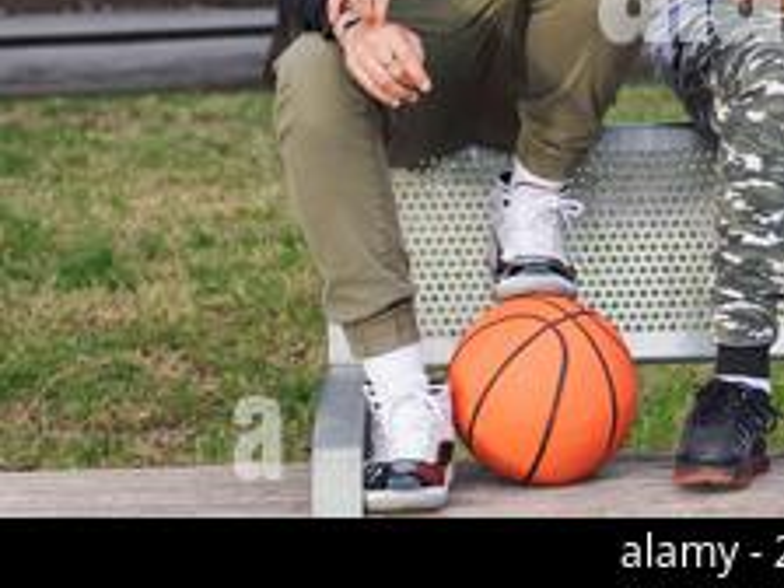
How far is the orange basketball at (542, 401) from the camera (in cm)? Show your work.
Endpoints: (447, 387), (639, 387)
Real size ≈ 26.2 cm
Size in the image = 639 − 447 = 192 px
Focal length ≈ 3020 px
Distance = focal length × real size / size in the image = 3020 × 26.2 / 192 = 412.1 cm
